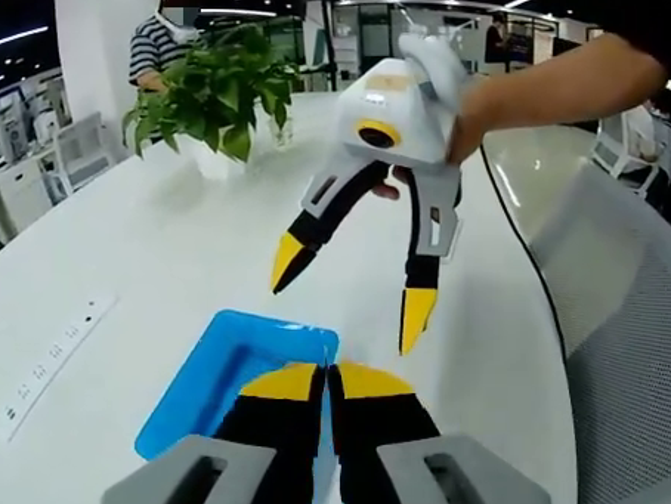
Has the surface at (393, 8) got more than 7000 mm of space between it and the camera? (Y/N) N.
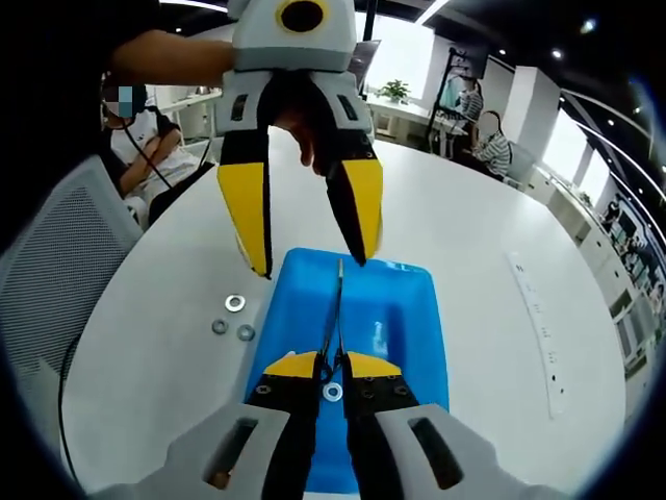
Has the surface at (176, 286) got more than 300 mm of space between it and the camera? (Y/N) N.
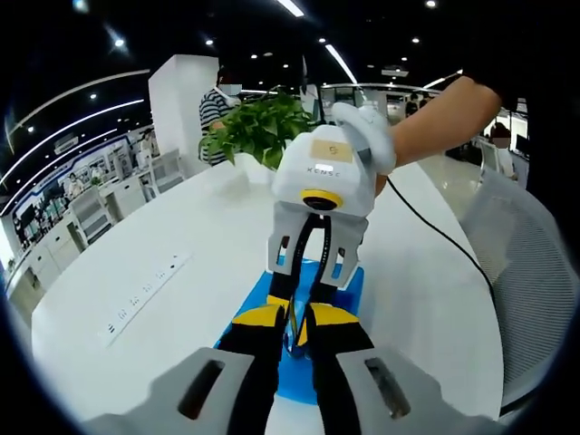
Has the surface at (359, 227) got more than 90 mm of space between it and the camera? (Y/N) Y.
